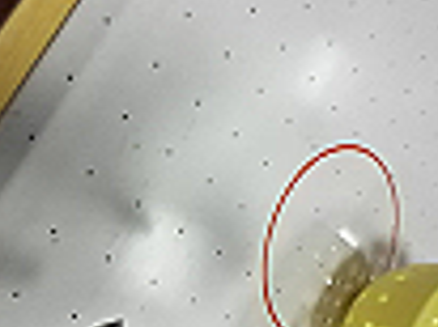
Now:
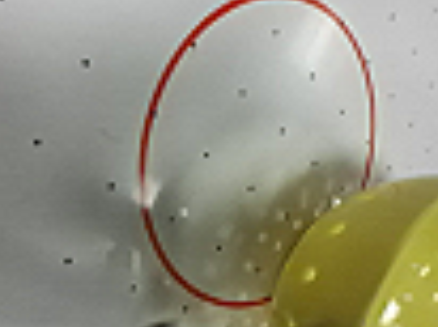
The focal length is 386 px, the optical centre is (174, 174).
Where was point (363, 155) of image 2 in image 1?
[389, 236]
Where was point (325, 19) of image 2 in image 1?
[366, 156]
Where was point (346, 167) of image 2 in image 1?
[380, 246]
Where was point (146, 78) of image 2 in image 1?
[271, 209]
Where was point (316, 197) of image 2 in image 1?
[360, 268]
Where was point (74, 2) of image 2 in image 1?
[241, 175]
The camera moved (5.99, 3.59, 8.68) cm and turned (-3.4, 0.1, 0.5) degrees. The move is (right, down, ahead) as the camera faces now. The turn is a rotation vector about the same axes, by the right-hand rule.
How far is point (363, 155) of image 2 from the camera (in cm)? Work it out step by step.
In image 1: (389, 236)
Lens distortion: small
Corrected for the turn = (389, 236) rotated by (3.4, -0.1, -0.5) degrees = (387, 211)
Disparity in y = 211 − 155 = 56 px
Pixels from centre = 211 − 174 = 37 px
Depth = (focal length × move down − pixels from centre × move ahead) / disparity = (386 × 3.59 − 37 × 8.68) / 56 = (1385.74 − 321.16) / 56 = 1064.58 / 56 = 19.0 cm
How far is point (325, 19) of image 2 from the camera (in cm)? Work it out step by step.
In image 1: (366, 156)
Lens distortion: small
Corrected for the turn = (366, 156) rotated by (3.4, -0.1, -0.5) degrees = (366, 131)
Disparity in y = 131 − 19 = 112 px
Pixels from centre = 131 − 174 = -43 px
Depth = (focal length × move down − pixels from centre × move ahead) / disparity = (386 × 3.59 − (-43) × 8.68) / 112 = (1385.74 − (-373.24)) / 112 = 1758.98 / 112 = 15.7 cm
